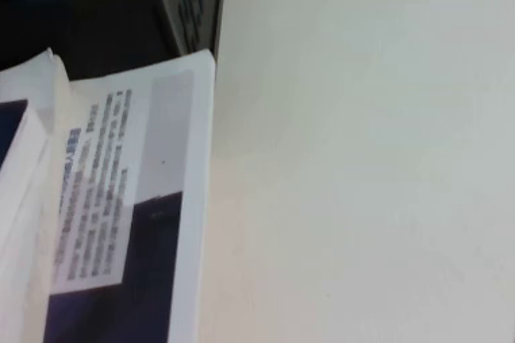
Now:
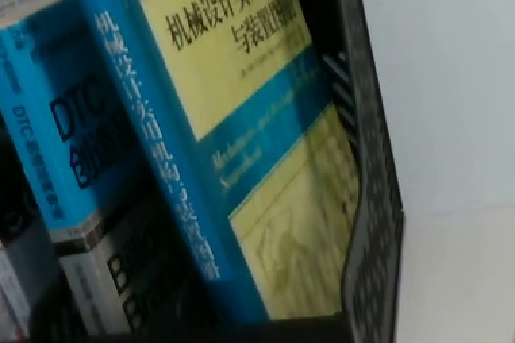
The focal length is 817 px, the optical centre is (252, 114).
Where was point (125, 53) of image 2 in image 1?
out of view
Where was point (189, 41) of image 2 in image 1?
out of view
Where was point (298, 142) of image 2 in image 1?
out of view
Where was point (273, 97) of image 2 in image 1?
out of view
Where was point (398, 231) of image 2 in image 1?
out of view
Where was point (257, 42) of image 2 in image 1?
out of view
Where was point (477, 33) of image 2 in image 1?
out of view
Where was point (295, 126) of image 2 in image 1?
out of view
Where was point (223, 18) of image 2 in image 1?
out of view
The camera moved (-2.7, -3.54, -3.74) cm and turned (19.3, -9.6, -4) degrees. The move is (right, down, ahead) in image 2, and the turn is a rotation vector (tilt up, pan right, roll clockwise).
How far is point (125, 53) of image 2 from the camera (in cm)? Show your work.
Same point in image 1: out of view, so can't triangulate
Depth by eye ~ 38.8 cm
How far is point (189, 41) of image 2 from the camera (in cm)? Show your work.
Same point in image 1: out of view, so can't triangulate
Depth by eye ~ 42.7 cm
